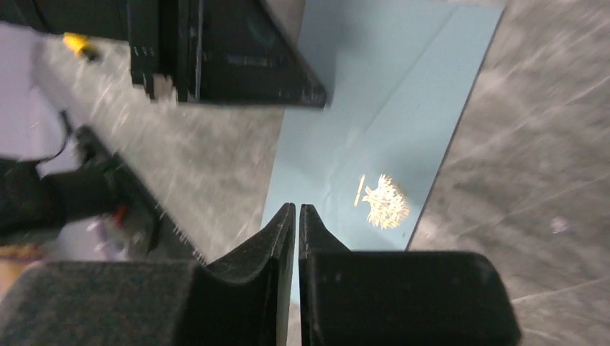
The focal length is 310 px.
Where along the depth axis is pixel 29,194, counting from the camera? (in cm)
30.1 cm.
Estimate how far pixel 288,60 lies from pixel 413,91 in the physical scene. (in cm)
7.0 cm.
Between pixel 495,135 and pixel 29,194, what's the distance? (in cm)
39.6 cm.
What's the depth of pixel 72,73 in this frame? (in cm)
43.5 cm.
